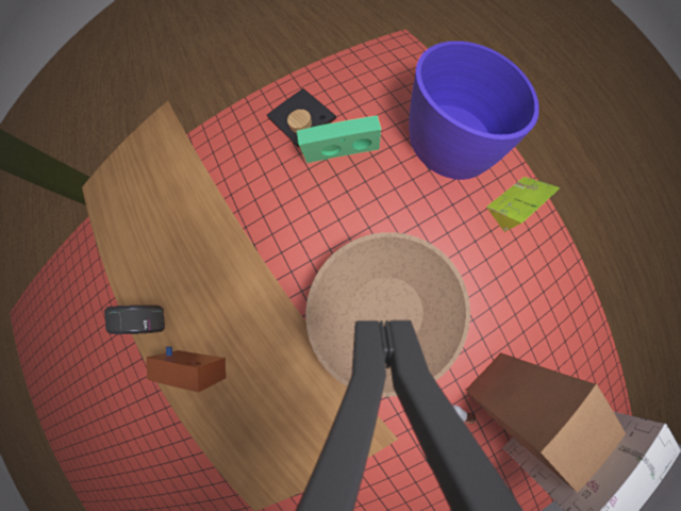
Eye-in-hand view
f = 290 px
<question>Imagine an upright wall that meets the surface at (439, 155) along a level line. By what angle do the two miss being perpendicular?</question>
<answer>86°</answer>
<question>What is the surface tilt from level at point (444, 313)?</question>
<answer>47°</answer>
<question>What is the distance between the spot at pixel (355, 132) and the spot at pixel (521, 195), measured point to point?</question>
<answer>0.226 m</answer>
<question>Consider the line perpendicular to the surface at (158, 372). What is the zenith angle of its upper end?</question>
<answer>0°</answer>
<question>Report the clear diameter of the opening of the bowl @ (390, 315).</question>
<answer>0.159 m</answer>
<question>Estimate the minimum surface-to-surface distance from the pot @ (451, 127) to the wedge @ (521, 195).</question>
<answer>0.038 m</answer>
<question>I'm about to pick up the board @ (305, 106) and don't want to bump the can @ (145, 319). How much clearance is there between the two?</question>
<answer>0.279 m</answer>
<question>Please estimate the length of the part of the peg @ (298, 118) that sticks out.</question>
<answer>0.013 m</answer>
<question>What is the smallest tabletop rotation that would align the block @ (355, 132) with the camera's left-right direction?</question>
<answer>10°</answer>
